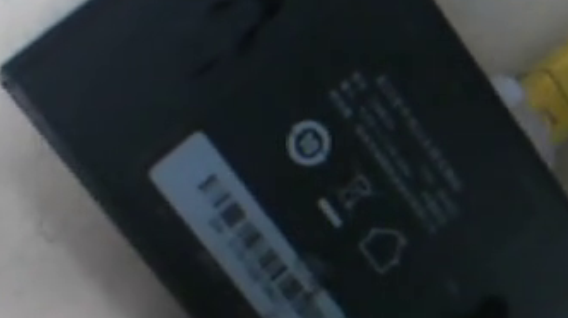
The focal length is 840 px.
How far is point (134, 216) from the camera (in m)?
0.104
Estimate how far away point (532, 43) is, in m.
0.135
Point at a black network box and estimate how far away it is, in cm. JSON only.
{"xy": [269, 105], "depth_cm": 10.6}
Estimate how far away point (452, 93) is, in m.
0.111
